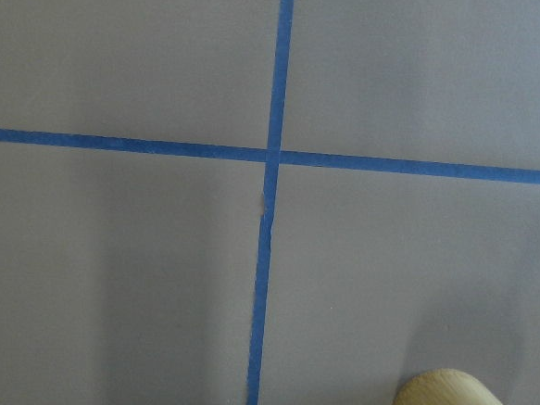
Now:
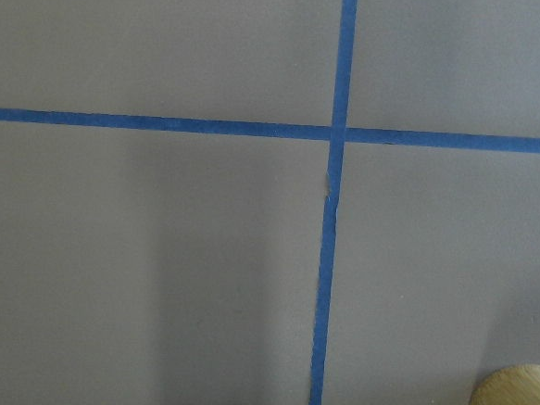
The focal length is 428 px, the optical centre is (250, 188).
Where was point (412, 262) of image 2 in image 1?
[340, 276]
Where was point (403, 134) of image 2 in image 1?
[332, 158]
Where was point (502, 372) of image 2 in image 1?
[420, 376]
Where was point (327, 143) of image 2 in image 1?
[263, 164]
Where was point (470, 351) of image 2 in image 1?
[393, 358]
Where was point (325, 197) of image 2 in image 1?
[261, 216]
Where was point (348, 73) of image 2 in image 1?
[282, 100]
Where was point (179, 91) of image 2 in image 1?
[121, 112]
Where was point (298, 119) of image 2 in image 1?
[236, 141]
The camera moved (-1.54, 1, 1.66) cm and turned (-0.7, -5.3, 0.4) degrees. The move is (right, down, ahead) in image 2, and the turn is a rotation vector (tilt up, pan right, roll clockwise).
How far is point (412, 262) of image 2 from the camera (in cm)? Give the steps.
Match in image 1: (340, 276)
Lens distortion: small
Corrected for the turn = (340, 276) rotated by (0.7, 5.3, -0.4) degrees = (383, 272)
Parallax in x = 383 − 412 = -29 px
Pixels from centre = 383 − 250 = 133 px
Depth = (focal length × move right − pixels from centre × move ahead) / parallax = (428 × (-1.54) − 133 × 1.66) / (-29) = (-659.12 − 220.78) / (-29) = -879.9 / (-29) = 30.3 cm
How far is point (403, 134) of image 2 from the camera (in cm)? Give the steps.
Match in image 1: (332, 158)
Lens distortion: small
Corrected for the turn = (332, 158) rotated by (0.7, 5.3, -0.4) degrees = (374, 151)
Parallax in x = 374 − 403 = -29 px
Pixels from centre = 374 − 250 = 124 px
Depth = (focal length × move right − pixels from centre × move ahead) / parallax = (428 × (-1.54) − 124 × 1.66) / (-29) = (-659.12 − 205.84) / (-29) = -864.96 / (-29) = 29.8 cm
